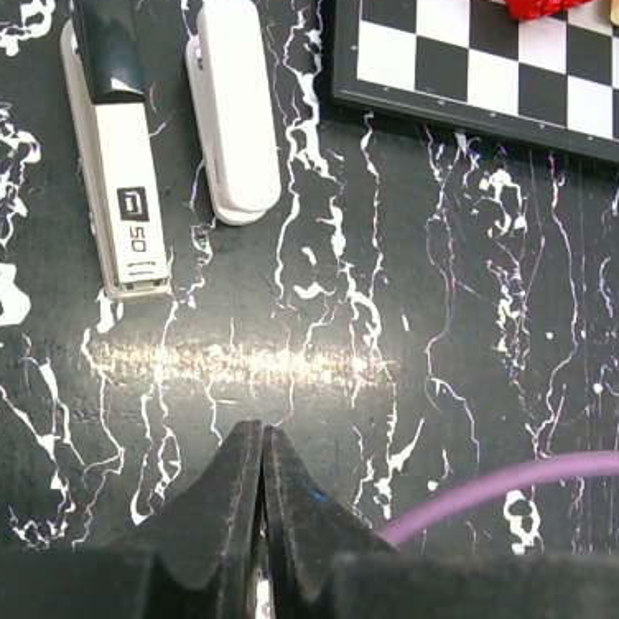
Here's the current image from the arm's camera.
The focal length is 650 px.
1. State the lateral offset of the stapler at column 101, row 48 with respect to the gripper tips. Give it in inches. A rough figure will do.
Left by 3 in.
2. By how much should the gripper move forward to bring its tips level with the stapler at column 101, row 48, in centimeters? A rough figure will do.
21 cm.
